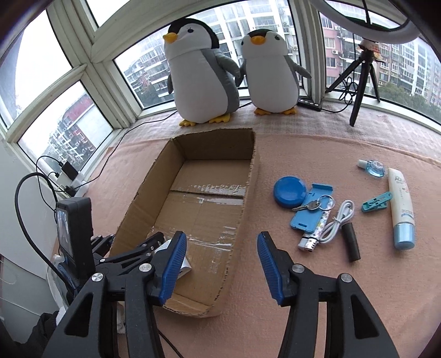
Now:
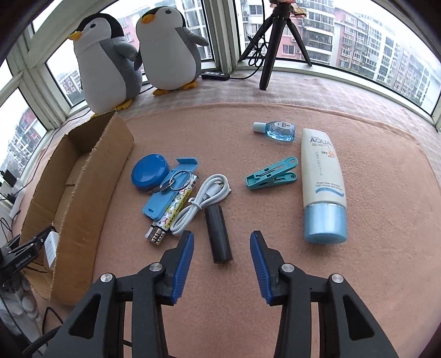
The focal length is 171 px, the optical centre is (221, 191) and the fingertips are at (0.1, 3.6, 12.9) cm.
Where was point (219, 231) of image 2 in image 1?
[354, 241]
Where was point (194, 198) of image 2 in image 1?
[336, 217]
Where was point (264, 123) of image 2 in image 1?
[366, 161]
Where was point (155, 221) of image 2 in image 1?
[308, 233]
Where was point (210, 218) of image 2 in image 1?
[347, 232]
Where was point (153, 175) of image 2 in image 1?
[298, 196]
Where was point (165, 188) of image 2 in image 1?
[316, 208]
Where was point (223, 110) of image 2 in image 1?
[331, 143]
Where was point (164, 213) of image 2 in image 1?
[316, 227]
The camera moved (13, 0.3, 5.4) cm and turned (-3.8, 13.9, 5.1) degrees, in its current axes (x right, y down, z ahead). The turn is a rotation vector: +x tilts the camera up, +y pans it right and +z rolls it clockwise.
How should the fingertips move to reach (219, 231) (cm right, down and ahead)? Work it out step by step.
In image 1: (354, 241)
Lens distortion: too large to triangulate
Estimated depth ≈ 14.3 cm
Right of the camera = (x - centre x) × depth / focal length = (219 - 221) × 14.3 / 171 = -0.2 cm
Down from the camera = (y - centre y) × depth / focal length = (231 - 191) × 14.3 / 171 = 3.3 cm
Offset = (right, down, depth) - fingertips = (-0.2, 3.3, 14.3) - (0.1, 3.6, 12.9) = (-0.3, -0.3, 1.4) cm
Is that point where the fingertips would close? maybe
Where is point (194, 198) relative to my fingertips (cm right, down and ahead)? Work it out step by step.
In image 1: (336, 217)
Lens distortion: too large to triangulate
Estimated depth ≈ 16.6 cm
Right of the camera = (x - centre x) × depth / focal length = (194 - 221) × 16.6 / 171 = -2.6 cm
Down from the camera = (y - centre y) × depth / focal length = (198 - 191) × 16.6 / 171 = 0.7 cm
Offset = (right, down, depth) - fingertips = (-2.6, 0.7, 16.6) - (0.1, 3.6, 12.9) = (-2.7, -2.9, 3.7) cm
Is that point where the fingertips would close? no
